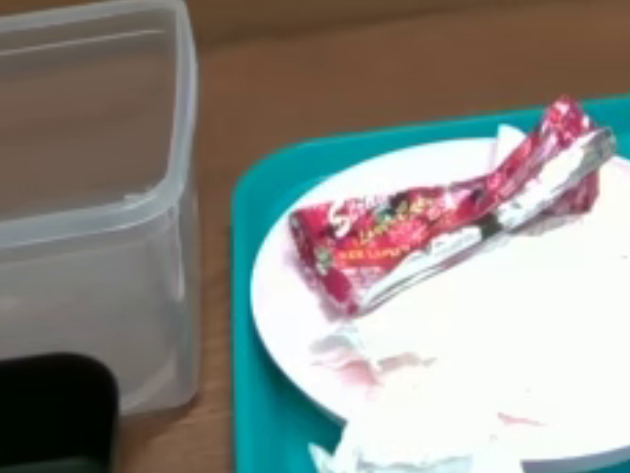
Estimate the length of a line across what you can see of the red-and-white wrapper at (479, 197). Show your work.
Actual size ~ 13.9 cm
Edges: (307, 269), (614, 142)
Apparent size = sqrt((614 - 307)**2 + (269 - 142)**2) = 332 px
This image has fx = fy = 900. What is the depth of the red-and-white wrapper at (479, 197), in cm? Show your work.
Distance = focal length * actual size / apparent size = 900 * 13.9 / 332 = 37.7 cm
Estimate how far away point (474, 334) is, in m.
0.34
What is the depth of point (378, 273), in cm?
34.0
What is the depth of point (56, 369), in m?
0.29
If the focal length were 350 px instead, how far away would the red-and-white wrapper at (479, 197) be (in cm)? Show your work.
Distance = focal length * actual size / apparent size = 350 * 13.9 / 332 = 14.7 cm
